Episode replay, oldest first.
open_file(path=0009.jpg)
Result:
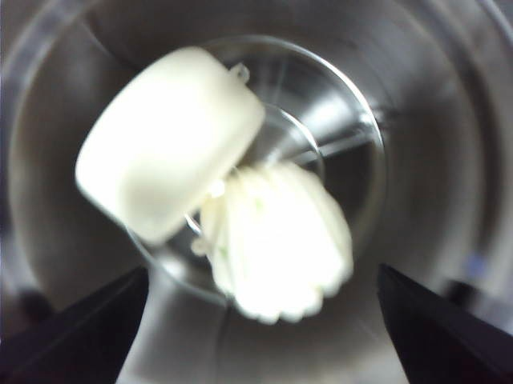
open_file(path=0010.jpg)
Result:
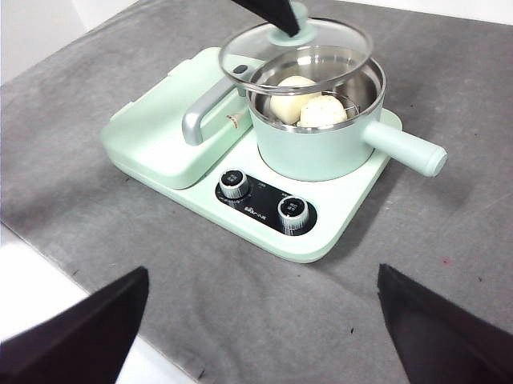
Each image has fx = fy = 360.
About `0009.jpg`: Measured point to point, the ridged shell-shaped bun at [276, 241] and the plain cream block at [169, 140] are 5.9cm apart.
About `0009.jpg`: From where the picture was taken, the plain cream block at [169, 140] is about 13.7cm away.
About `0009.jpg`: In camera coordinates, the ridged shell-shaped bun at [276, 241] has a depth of 14.9cm.
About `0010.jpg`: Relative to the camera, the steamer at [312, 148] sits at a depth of 38.6cm.
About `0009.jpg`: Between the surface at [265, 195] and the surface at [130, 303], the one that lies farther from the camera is the surface at [265, 195].
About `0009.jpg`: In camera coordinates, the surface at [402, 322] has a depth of 10.4cm.
